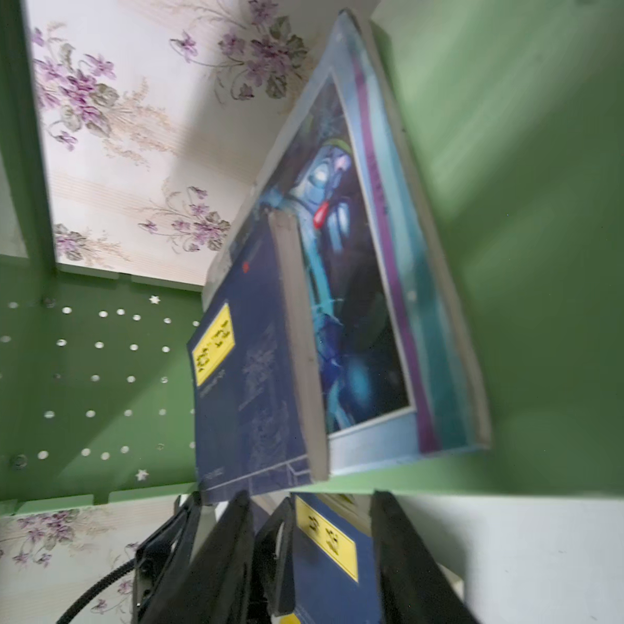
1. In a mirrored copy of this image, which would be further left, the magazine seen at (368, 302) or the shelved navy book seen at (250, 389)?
the magazine
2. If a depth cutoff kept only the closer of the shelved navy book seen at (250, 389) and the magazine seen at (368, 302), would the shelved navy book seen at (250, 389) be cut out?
yes
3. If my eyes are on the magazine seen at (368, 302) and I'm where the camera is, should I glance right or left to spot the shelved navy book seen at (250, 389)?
left
